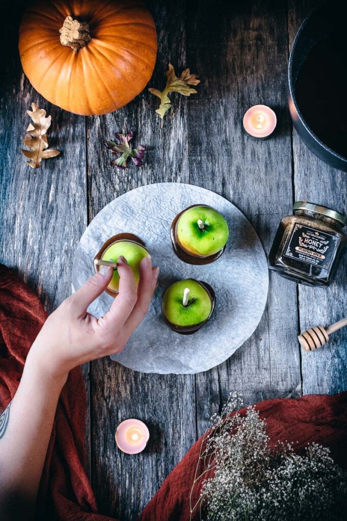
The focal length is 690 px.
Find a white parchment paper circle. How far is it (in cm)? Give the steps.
Position in the image: (222, 275)
Edge pixels: (129, 192), (228, 356)
Apparent span = sqrt((228 - 129)**2 + (356 - 192)**2) = 192 px
Actual span ~ 22.0 cm
Depth = focal length * actual span / apparent span = 690 * 22.0 / 192 = 79.1 cm
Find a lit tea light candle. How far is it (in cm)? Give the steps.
Position in the image: (260, 121)
Edge pixels: (244, 129), (274, 113)
Apparent span = sqrt((274 - 244)**2 + (129 - 113)**2) = 34 px
Actual span ~ 3.9 cm
Depth = focal length * actual span / apparent span = 690 * 3.9 / 34 = 79.1 cm
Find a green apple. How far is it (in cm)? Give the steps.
Position in the image: (201, 231)
Edge pixels: (177, 220), (226, 241)
Apparent span = sqrt((226 - 177)**2 + (241 - 220)**2) = 53 px
Actual span ~ 5.7 cm
Depth = focal length * actual span / apparent span = 690 * 5.7 / 53 = 74.2 cm
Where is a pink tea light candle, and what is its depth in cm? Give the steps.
Position in the image: (132, 436)
Edge pixels: (128, 454), (135, 419)
Apparent span = sqrt((135 - 128)**2 + (454 - 419)**2) = 36 px
Actual span ~ 4.0 cm
Depth = focal length * actual span / apparent span = 690 * 4.0 / 36 = 76.7 cm
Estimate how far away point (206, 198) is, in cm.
80.6
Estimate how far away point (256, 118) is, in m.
0.809
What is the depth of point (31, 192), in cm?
82.4
